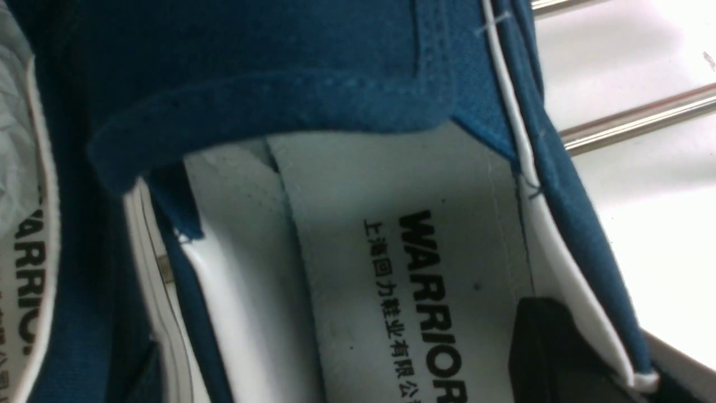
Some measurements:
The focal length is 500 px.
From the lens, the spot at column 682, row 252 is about 24.3 centimeters away.
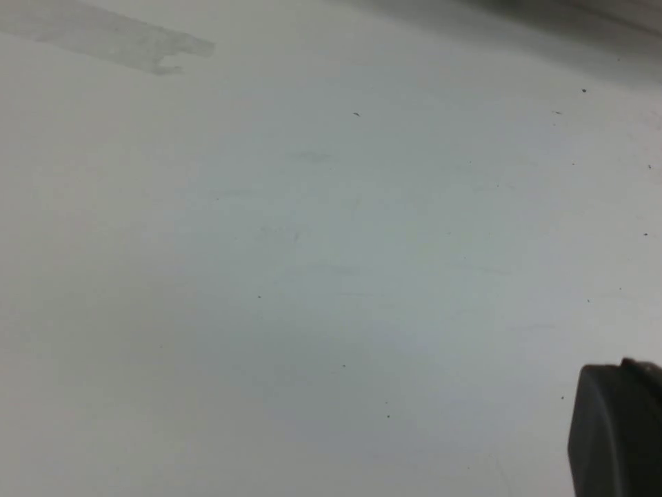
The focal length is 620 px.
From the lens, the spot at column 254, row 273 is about 24.7 centimeters away.
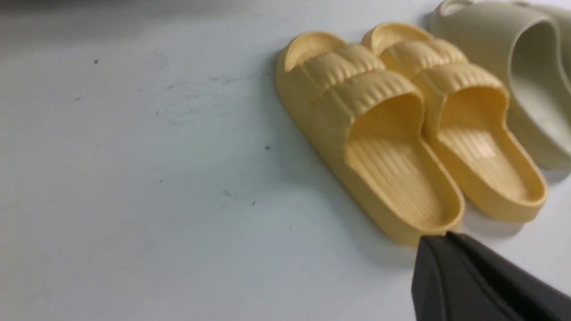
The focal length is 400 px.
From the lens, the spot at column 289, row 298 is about 30.1 centimeters away.
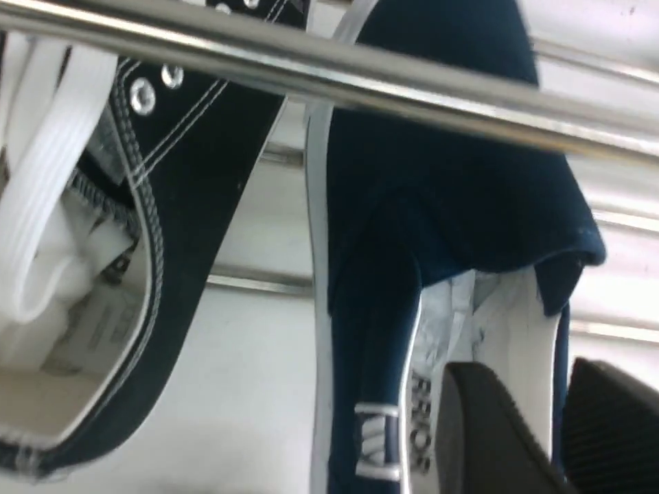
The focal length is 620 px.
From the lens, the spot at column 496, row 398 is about 10.2 centimeters away.
